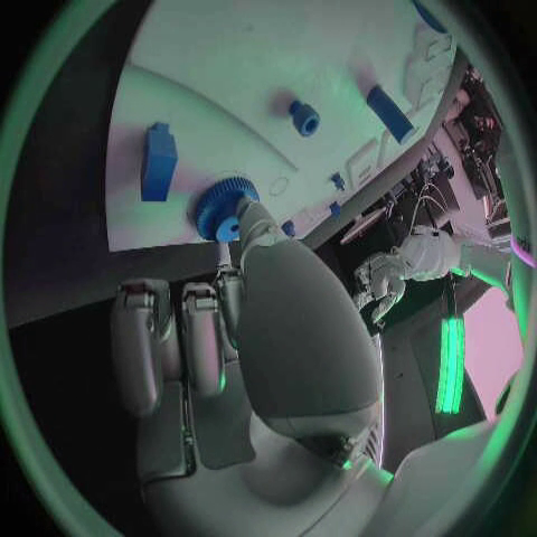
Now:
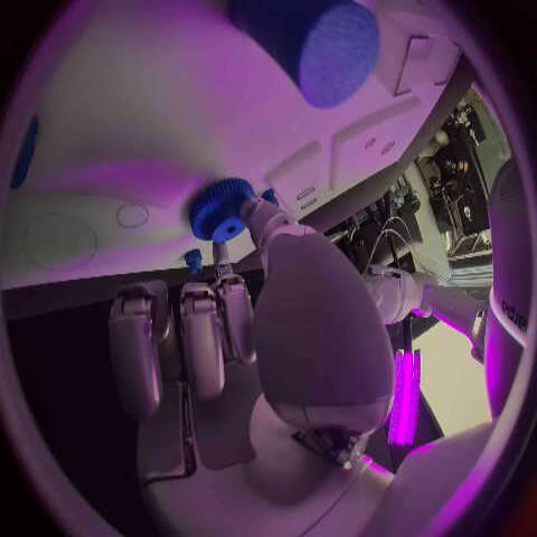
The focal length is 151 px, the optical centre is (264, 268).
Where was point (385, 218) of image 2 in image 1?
[420, 187]
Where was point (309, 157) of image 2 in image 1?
[369, 152]
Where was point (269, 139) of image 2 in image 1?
[351, 145]
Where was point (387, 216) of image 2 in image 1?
[422, 185]
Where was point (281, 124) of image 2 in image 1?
[358, 137]
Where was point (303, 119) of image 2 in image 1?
[368, 132]
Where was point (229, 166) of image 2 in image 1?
[331, 161]
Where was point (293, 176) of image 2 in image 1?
[359, 164]
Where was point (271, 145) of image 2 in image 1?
[351, 148]
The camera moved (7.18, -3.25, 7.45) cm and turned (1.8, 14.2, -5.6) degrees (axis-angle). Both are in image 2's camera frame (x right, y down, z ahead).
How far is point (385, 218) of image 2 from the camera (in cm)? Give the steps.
In image 1: (420, 187)
Lens distortion: too large to triangulate
Depth ~ 57.3 cm
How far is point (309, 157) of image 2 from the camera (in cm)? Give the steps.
In image 1: (369, 152)
Lens distortion: too large to triangulate
Depth ~ 10.9 cm
